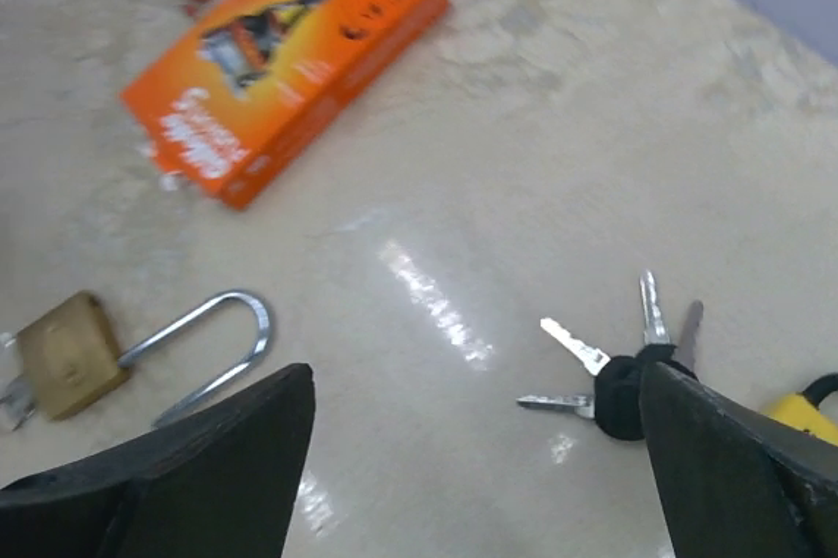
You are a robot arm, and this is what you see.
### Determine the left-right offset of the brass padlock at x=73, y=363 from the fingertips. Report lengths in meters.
Left 0.212 meters

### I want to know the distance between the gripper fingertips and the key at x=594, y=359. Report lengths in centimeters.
12.8 centimeters

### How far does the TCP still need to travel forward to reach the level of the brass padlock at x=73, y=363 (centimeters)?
8.5 centimeters

